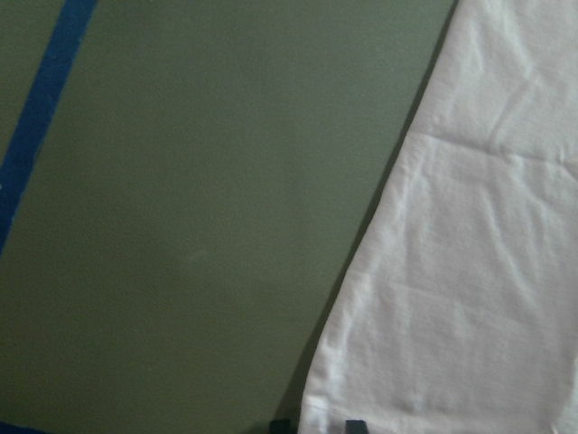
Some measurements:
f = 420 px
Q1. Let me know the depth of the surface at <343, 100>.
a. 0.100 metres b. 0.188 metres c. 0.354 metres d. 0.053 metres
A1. b.

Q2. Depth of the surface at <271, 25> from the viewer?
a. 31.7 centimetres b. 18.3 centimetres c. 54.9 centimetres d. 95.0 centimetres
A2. b.

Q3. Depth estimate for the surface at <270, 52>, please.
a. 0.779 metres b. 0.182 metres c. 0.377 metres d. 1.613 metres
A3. b.

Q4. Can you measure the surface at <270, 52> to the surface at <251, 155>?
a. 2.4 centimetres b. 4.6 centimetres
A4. b.

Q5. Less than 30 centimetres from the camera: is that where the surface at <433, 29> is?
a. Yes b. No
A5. a.

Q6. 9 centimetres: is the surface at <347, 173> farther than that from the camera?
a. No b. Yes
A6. b.

